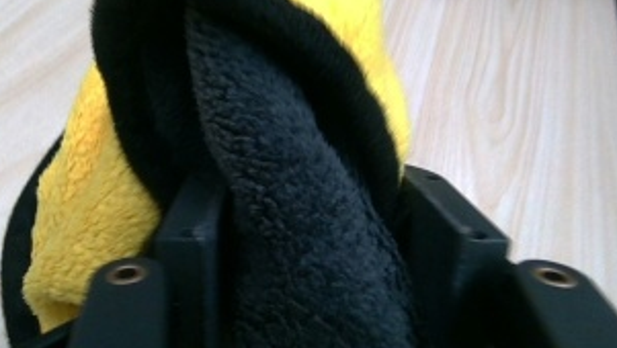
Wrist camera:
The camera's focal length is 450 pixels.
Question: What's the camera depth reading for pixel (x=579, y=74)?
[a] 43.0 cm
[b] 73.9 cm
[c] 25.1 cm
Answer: c

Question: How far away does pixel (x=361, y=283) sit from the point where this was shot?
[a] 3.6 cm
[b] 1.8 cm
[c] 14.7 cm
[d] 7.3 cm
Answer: d

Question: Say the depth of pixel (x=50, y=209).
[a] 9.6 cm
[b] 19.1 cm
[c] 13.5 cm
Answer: a

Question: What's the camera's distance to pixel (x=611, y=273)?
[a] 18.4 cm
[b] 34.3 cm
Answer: a

